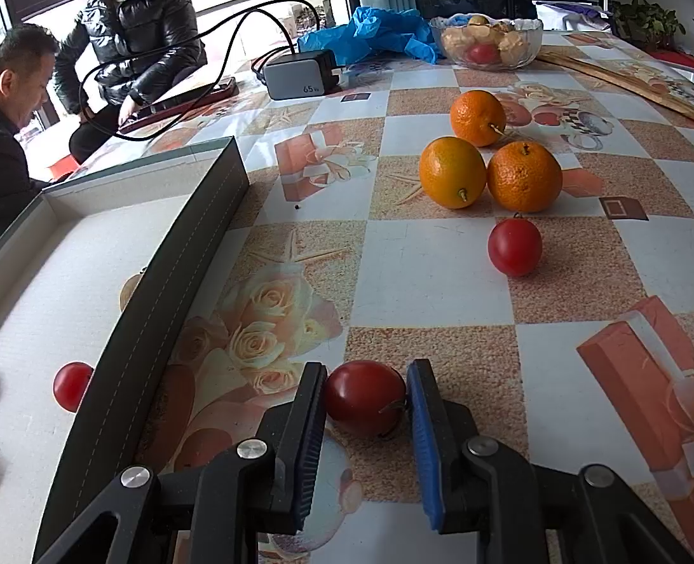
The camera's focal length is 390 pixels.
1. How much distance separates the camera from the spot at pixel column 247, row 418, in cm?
Approx. 12.8 cm.
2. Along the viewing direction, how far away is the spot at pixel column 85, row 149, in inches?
Approx. 45.4 in.
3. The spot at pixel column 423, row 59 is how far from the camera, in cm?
Approx. 38.0 cm.
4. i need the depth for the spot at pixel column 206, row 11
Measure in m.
Approx. 1.376 m.
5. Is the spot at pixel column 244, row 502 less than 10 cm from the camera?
Yes.
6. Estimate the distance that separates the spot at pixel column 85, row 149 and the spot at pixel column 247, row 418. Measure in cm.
Approx. 149.0 cm.
